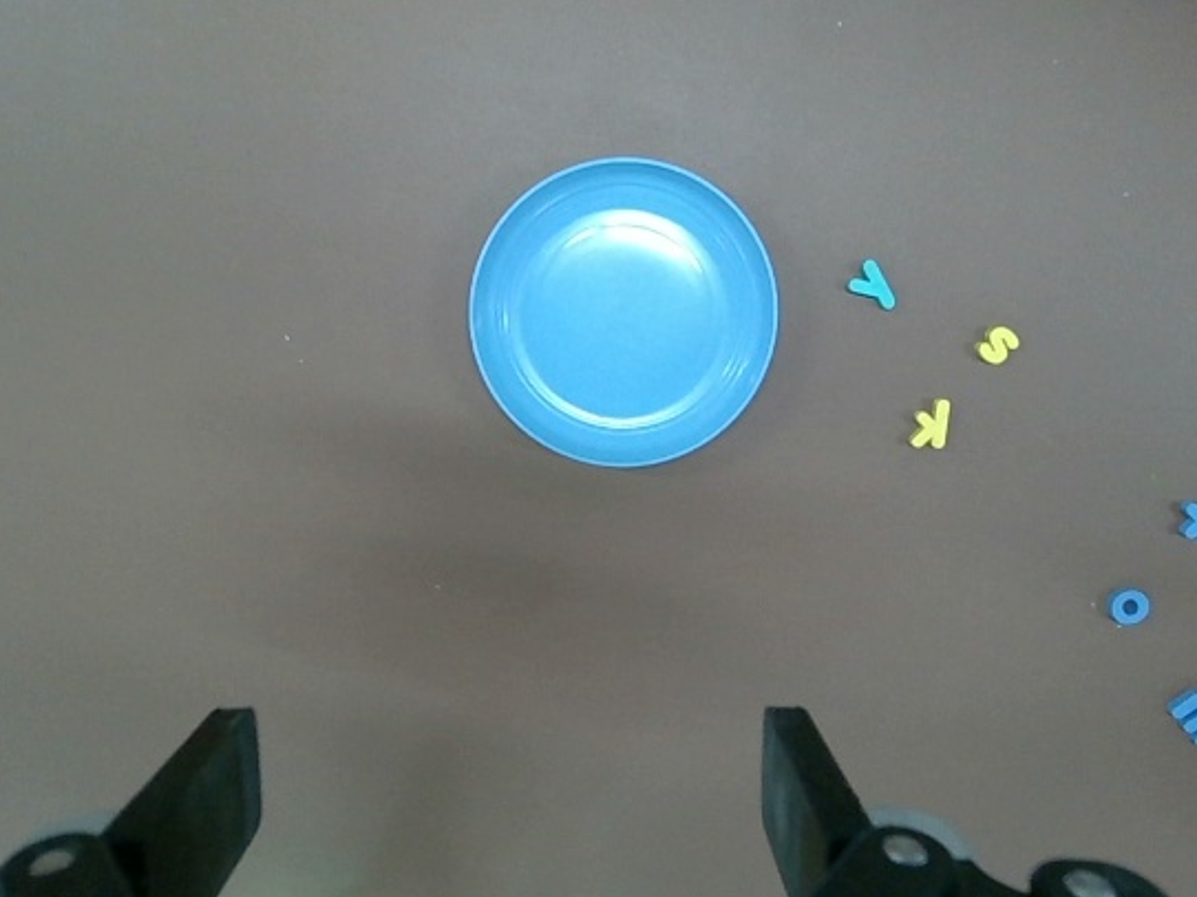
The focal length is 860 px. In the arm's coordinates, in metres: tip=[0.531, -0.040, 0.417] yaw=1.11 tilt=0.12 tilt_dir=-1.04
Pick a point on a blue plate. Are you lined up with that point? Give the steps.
Blue plate: pixel (623, 312)
Where the gripper would land: (592, 380)
Offset right in the image: about 0.022 m
Offset up in the image: about 0.044 m
Image right, in the arm's axes = (cos(yaw), sin(yaw)) = (cos(1.11), sin(1.11)) = (0.445, 0.896)
Image up, in the arm's axes = (-sin(yaw), cos(yaw)) = (-0.896, 0.445)
Move = offset right * image right + offset up * image up = 0.022 * (0.445, 0.896) + 0.044 * (-0.896, 0.445) = (-0.030, 0.039) m
New position = tip + move = (0.531, -0.040) + (-0.030, 0.039) = (0.501, -0.001) m
Length of the move = sqrt((-0.030)^2 + 0.039^2) = 0.049 m
Lined up (within 0.02 m)? 0.049 >= 0.02, so no
